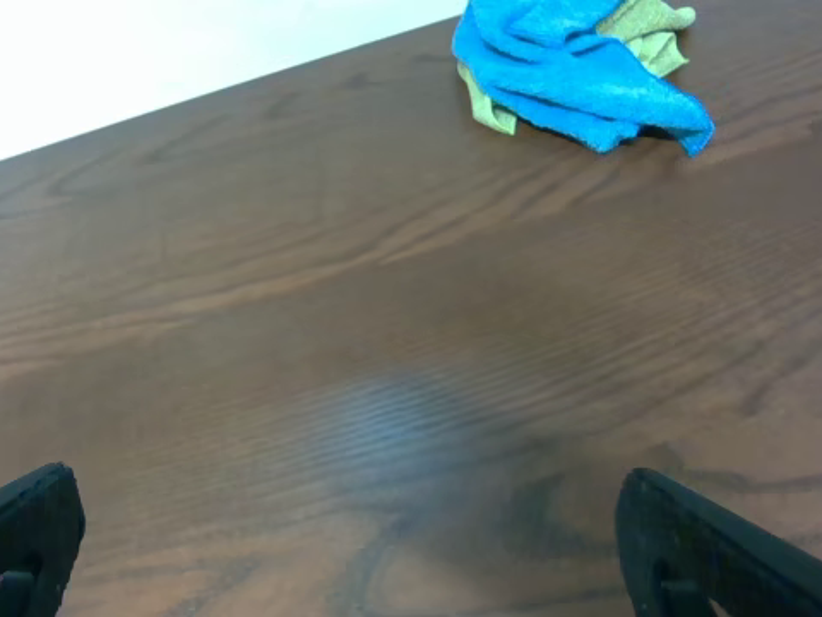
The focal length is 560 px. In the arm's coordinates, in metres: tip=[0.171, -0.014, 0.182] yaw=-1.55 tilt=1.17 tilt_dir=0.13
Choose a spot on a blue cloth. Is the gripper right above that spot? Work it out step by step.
Blue cloth: at (560, 74)
Spot straight below the gripper: below the picture
Error right in the picture: about 0.136 m
Error up in the picture: about 0.383 m
Picture right, in the arm's axes = (cos(yaw), sin(yaw)) = (cos(-1.55), sin(-1.55)) = (0.021, -1.000)
Picture up, in the arm's axes = (-sin(yaw), cos(yaw)) = (1.000, 0.021)
Move = error right * picture right + error up * picture up = 0.136 * (0.021, -1.000) + 0.383 * (1.000, 0.021) = (0.386, -0.128) m
Goal = tip + move = (0.171, -0.014) + (0.386, -0.128) = (0.557, -0.142) m
Length of the move = sqrt(0.386^2 + (-0.128)^2) = 0.407 m
Lined up (within 0.02 m)? 0.407 >= 0.02, so no
